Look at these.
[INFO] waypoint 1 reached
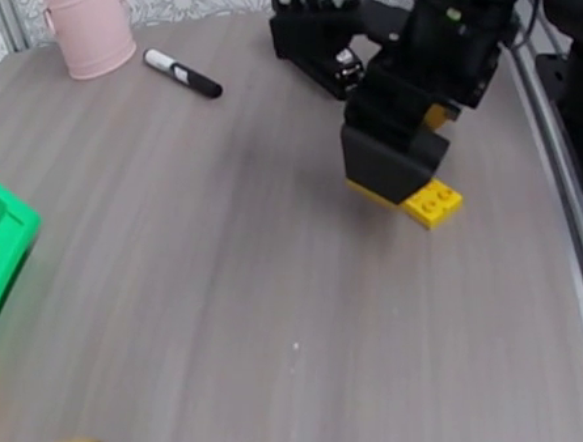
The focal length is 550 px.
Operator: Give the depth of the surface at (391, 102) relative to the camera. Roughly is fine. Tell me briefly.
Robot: Roughly 30 centimetres from the viewpoint.
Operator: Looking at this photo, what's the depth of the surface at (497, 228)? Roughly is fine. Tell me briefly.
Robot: The camera is 35 centimetres from the surface at (497, 228).
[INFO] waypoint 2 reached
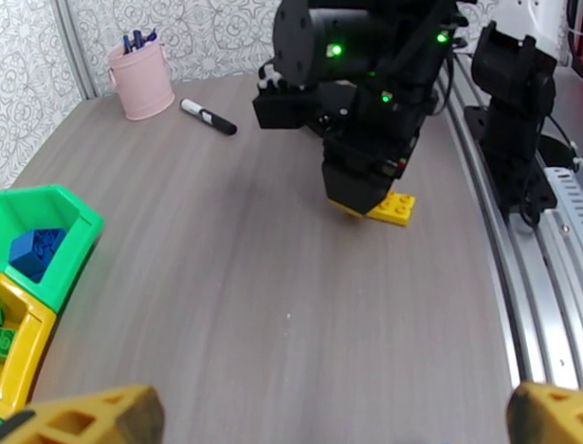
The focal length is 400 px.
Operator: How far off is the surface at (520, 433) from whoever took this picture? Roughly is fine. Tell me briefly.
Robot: Looks like 8 centimetres.
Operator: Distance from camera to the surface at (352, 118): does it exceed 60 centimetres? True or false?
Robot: false
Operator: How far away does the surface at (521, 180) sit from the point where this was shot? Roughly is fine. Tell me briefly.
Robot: 36 centimetres from the camera.
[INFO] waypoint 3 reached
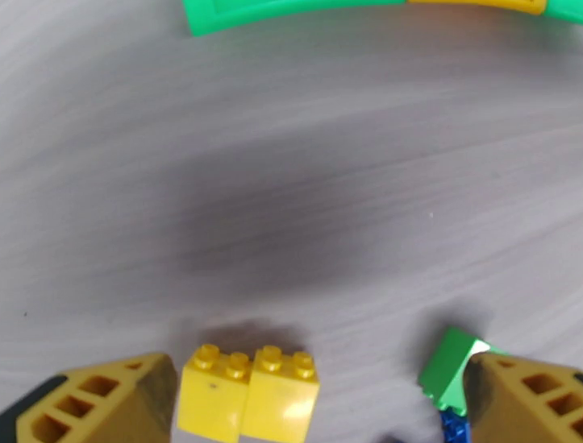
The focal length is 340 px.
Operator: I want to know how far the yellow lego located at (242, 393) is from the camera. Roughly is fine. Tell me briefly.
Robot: The yellow lego located at (242, 393) sits about 14 centimetres away.
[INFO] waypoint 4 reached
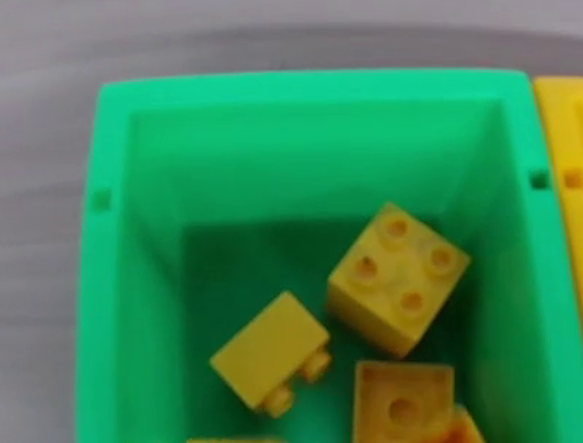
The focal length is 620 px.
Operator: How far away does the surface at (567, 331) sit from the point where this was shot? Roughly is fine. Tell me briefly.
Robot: 13 centimetres or so.
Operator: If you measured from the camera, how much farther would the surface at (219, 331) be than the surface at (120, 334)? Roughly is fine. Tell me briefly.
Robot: That's about 7 centimetres.
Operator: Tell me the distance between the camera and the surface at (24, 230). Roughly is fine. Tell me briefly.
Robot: Estimated at 23 centimetres.
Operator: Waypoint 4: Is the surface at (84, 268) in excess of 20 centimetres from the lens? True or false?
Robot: false
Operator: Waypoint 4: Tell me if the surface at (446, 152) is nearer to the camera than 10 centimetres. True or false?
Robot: false
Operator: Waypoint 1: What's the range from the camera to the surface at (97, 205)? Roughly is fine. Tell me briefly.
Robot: 44 centimetres from the camera.
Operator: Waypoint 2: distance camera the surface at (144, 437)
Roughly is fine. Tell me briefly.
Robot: Its depth is about 8 centimetres.
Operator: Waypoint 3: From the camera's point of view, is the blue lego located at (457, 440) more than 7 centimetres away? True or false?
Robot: true
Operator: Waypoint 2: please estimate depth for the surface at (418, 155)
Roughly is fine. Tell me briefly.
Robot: Roughly 43 centimetres.
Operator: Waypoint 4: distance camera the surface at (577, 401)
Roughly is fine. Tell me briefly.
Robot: I'd say 12 centimetres.
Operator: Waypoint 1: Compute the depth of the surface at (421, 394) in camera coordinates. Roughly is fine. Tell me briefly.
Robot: The depth is 28 centimetres.
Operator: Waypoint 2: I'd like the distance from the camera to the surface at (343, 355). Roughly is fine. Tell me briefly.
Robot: I'd estimate 28 centimetres.
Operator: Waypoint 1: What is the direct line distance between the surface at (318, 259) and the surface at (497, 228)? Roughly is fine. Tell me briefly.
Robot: Around 12 centimetres, point to point.
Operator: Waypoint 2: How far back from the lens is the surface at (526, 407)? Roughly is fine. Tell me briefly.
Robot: About 8 centimetres.
